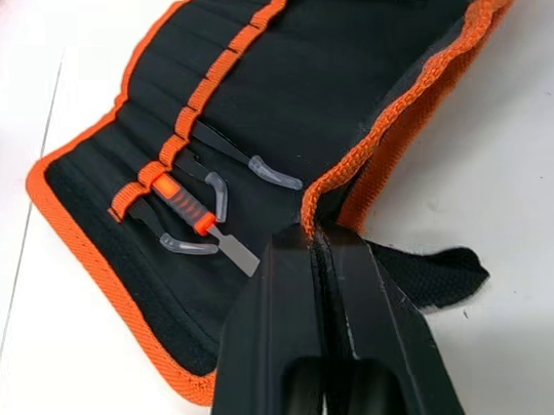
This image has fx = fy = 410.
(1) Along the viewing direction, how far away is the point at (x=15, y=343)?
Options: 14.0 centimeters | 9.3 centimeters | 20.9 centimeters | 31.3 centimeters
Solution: 20.9 centimeters
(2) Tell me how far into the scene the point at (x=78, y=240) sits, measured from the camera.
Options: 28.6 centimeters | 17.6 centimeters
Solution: 17.6 centimeters
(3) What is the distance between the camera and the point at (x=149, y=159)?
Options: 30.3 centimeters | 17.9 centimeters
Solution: 17.9 centimeters
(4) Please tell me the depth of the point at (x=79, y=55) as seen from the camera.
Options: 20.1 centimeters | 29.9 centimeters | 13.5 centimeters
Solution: 29.9 centimeters
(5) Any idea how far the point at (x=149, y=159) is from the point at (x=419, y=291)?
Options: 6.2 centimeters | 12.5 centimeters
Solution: 12.5 centimeters
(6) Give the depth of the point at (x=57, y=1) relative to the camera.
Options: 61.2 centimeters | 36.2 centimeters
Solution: 36.2 centimeters
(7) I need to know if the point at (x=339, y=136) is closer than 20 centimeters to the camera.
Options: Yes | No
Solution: Yes
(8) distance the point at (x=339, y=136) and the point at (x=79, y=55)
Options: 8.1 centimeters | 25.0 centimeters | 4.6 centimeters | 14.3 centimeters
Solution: 25.0 centimeters
